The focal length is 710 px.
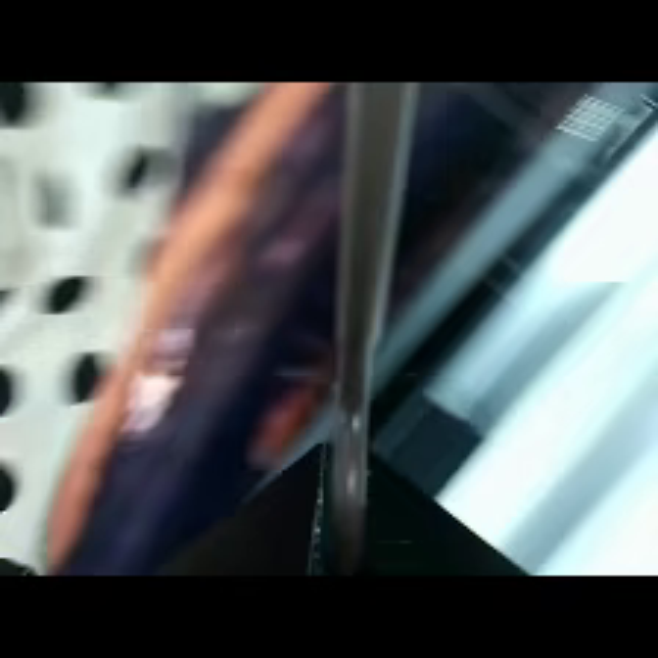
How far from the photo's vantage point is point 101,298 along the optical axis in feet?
1.224

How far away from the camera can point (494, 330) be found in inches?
14.48

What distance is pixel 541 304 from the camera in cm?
36.5

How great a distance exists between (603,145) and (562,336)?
0.323 ft

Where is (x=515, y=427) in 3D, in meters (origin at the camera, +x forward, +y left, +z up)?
(0.373, -0.110, -0.046)

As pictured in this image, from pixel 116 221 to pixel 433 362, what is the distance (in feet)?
0.596

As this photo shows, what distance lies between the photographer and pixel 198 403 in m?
0.376

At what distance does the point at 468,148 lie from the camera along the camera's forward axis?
354mm

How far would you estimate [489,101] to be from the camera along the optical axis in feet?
1.153

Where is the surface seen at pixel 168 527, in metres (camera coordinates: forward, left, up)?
(0.387, 0.076, -0.102)

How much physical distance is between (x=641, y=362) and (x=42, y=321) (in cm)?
31.5

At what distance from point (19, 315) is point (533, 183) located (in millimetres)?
276

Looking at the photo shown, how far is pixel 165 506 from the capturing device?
1.264 feet

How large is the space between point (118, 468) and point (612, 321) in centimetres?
27.3

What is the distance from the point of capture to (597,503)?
372 millimetres

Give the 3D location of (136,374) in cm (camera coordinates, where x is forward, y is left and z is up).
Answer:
(37.7, 9.1, -1.8)

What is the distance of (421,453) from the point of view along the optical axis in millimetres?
376

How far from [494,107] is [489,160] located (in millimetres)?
26
